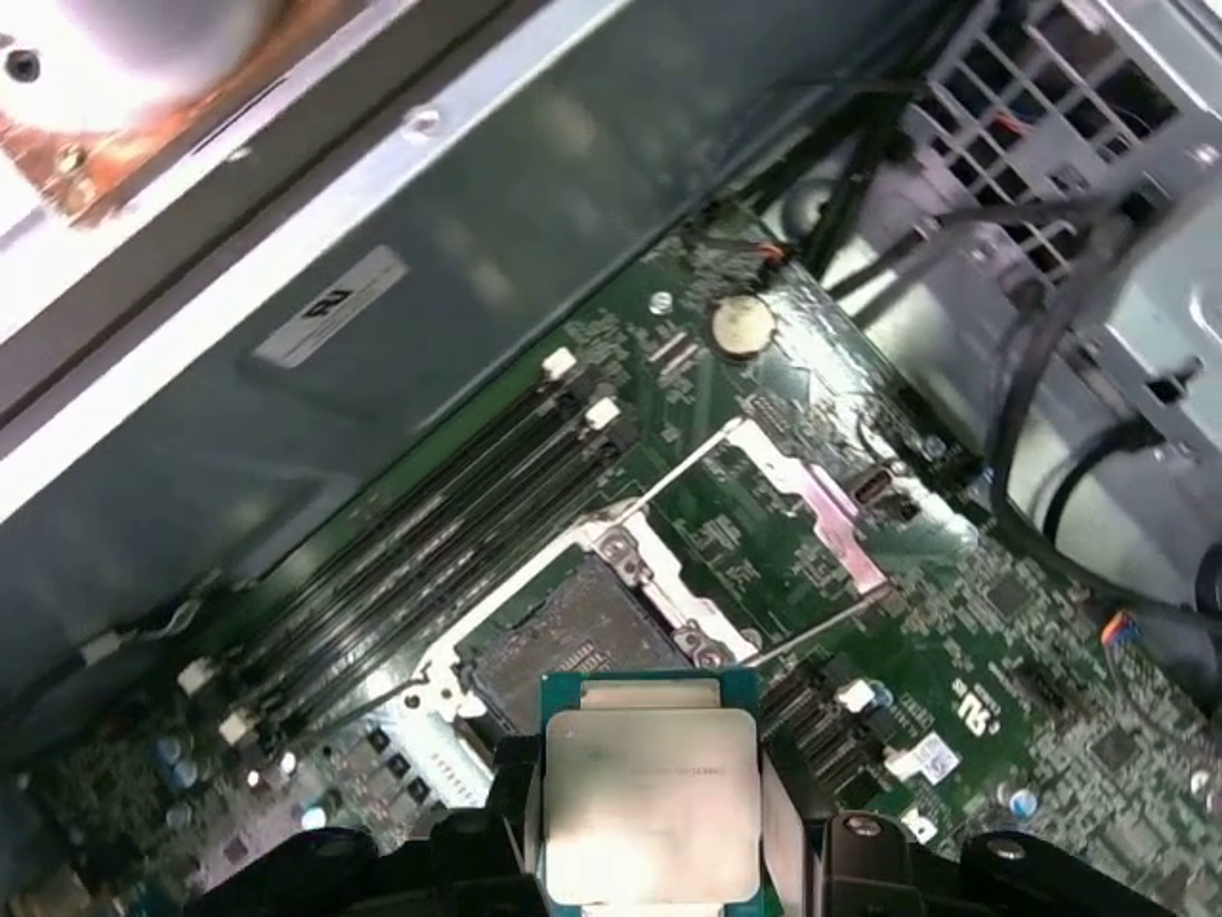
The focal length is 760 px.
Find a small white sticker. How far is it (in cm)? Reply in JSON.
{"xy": [325, 316], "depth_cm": 14.0}
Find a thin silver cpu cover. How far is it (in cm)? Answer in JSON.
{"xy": [652, 791], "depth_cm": 14.9}
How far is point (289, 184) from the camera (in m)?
0.10
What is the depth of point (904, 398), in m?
0.24
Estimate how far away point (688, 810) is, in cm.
14.9
